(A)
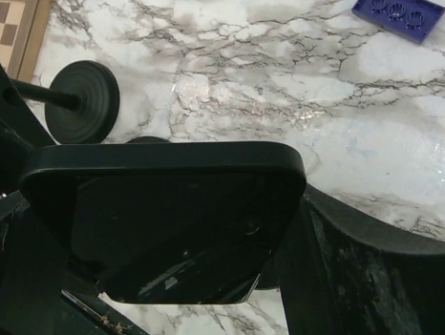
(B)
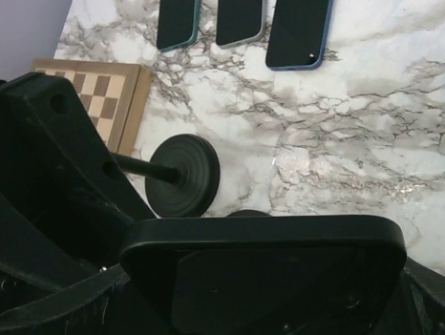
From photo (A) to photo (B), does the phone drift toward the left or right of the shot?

Right.

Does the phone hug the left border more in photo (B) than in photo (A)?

No.

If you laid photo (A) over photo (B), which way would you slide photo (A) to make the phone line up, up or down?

Down.

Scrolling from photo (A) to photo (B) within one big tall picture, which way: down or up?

Up.

